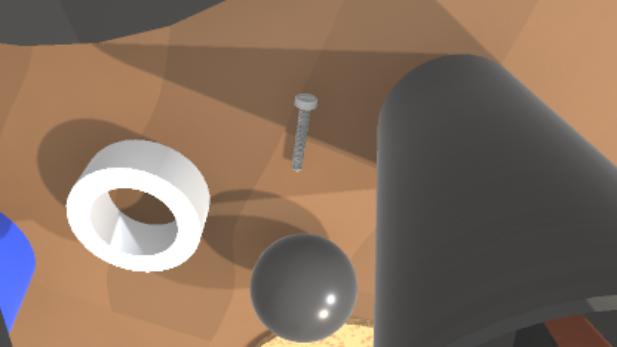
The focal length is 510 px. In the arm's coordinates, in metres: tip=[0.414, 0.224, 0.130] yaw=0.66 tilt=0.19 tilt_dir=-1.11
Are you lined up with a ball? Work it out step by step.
Ball: at (303, 288)
Where the gripper would land: (288, 120)
Offset right in the image ≈ 0.007 m
Offset up in the image ≈ -0.048 m
Image right, in the arm's axes = (cos(yaw), sin(yaw)) = (cos(0.66), sin(0.66)) = (0.790, 0.613)
Image up, in the arm's axes = (-sin(yaw), cos(yaw)) = (-0.613, 0.790)
Move = offset right * image right + offset up * image up = 0.007 * (0.790, 0.613) + (-0.048) * (-0.613, 0.790) = (0.035, -0.034) m
Target = tip + move = (0.414, 0.224) + (0.035, -0.034) = (0.449, 0.190) m
Distance to move = sqrt(0.035^2 + (-0.034)^2) = 0.049 m
Lined up (within 0.02 m)? 0.049 >= 0.02, so no
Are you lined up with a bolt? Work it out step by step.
Bolt: at (301, 126)
Where the gripper would land: (288, 120)
Offset right in the image ≈ 0.005 m
Offset up in the image ≈ 0.000 m
Image right, in the arm's axes = (cos(yaw), sin(yaw)) = (cos(0.66), sin(0.66)) = (0.790, 0.613)
Image up, in the arm's axes = (-sin(yaw), cos(yaw)) = (-0.613, 0.790)
Move = offset right * image right + offset up * image up = 0.005 * (0.790, 0.613) + 0.000 * (-0.613, 0.790) = (0.004, 0.003) m
Target = tip + move = (0.414, 0.224) + (0.004, 0.003) = (0.418, 0.227) m
Distance to move = sqrt(0.004^2 + 0.003^2) = 0.005 m
Lined up (within 0.02 m)? 0.005 < 0.02, so yes
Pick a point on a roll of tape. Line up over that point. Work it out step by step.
Roll of tape: at (125, 232)
Where the gripper would land: (288, 120)
Offset right in the image ≈ -0.065 m
Offset up in the image ≈ -0.047 m
Image right, in the arm's axes = (cos(yaw), sin(yaw)) = (cos(0.66), sin(0.66)) = (0.790, 0.613)
Image up, in the arm's axes = (-sin(yaw), cos(yaw)) = (-0.613, 0.790)
Move = offset right * image right + offset up * image up = -0.065 * (0.790, 0.613) + (-0.047) * (-0.613, 0.790) = (-0.023, -0.077) m
Target = tip + move = (0.414, 0.224) + (-0.023, -0.077) = (0.391, 0.147) m
Distance to move = sqrt((-0.023)^2 + (-0.077)^2) = 0.080 m
Lined up before moving (within 0.02 m)? 0.080 >= 0.02, so no
